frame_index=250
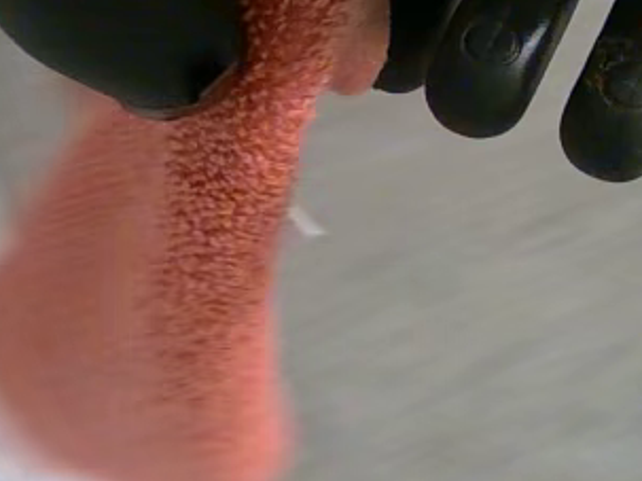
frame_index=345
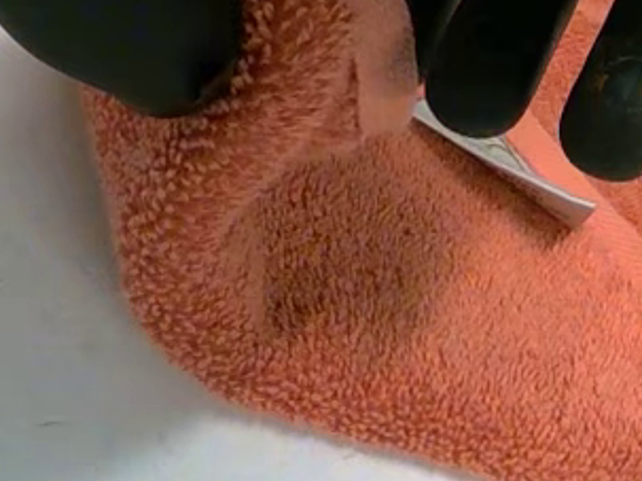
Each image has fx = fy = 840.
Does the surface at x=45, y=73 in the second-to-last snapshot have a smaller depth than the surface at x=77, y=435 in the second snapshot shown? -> no
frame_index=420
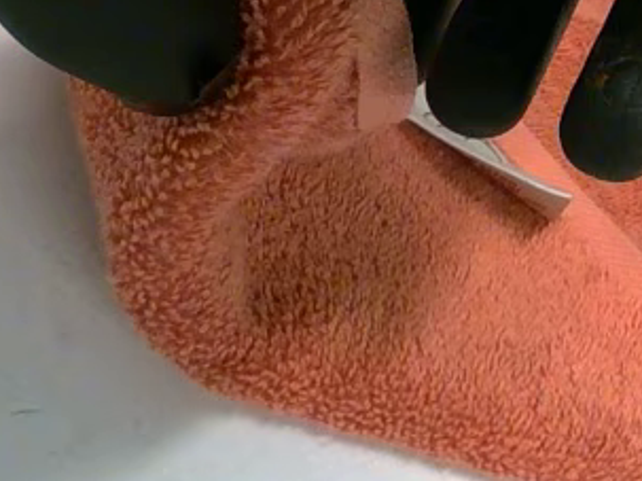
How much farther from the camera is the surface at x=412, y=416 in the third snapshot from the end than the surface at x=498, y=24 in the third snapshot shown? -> 47.6 centimeters
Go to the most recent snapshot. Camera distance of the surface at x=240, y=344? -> 15.6 centimeters
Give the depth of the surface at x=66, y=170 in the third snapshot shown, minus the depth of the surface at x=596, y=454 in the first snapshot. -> -41.7 centimeters
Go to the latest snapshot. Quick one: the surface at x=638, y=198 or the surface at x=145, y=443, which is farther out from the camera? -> the surface at x=638, y=198
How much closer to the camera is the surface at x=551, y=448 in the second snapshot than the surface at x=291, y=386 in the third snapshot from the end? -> 41.9 centimeters
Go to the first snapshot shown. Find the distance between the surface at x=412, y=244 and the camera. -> 58.0 centimeters
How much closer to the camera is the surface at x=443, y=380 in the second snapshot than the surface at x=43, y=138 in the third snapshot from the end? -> 44.1 centimeters
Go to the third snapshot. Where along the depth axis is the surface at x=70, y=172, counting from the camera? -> 15.8 centimeters
